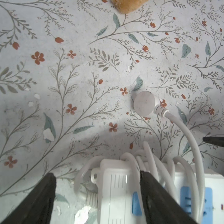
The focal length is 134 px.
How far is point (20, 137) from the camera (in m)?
0.153
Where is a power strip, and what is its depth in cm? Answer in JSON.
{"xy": [118, 192], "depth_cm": 12.8}
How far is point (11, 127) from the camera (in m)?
0.153
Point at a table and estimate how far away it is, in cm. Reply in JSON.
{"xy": [2, 47], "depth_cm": 16.8}
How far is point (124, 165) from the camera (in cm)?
13.8
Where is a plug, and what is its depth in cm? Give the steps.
Position in the image: (144, 105)
Endpoints: (142, 116), (156, 97)
Size in pixels = √((156 − 142)² + (116 − 97)²) = 24 px
Actual size ≈ 3.2 cm
Depth = focal length × actual size ÷ size in pixels = 134 × 3.2 ÷ 24 = 17.9 cm
